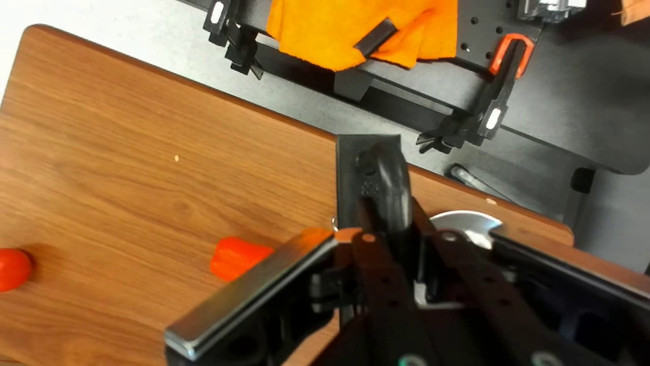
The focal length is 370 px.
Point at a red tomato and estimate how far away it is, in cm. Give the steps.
Position in the image: (19, 267)
Edge pixels: (15, 249), (15, 287)
Span in pixels = 287 − 249 = 38 px
Actual span ≈ 3.8 cm
Distance = focal length × actual span ÷ span in pixels = 370 × 3.8 ÷ 38 = 37.0 cm
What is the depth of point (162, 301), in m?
0.389
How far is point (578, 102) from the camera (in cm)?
37.5
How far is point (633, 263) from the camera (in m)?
0.565
